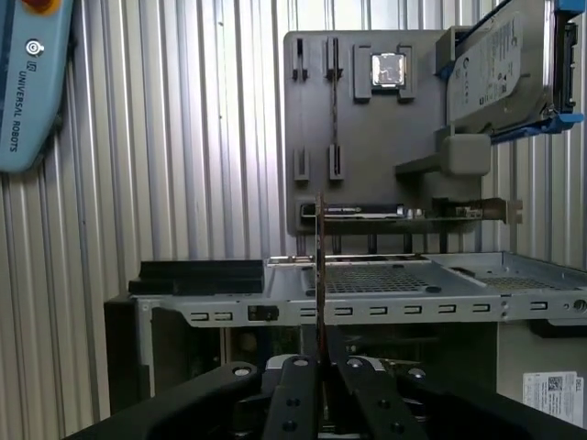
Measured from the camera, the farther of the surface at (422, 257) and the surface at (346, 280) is the surface at (422, 257).
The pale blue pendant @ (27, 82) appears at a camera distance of 35.1 cm.
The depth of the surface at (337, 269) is 32.4 cm.
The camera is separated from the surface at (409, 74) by 37.1 cm.
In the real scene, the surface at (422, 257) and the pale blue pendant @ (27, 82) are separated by 43.1 cm, point to point.
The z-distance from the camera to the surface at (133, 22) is 38.0 cm.
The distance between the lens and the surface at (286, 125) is 38.1 cm.
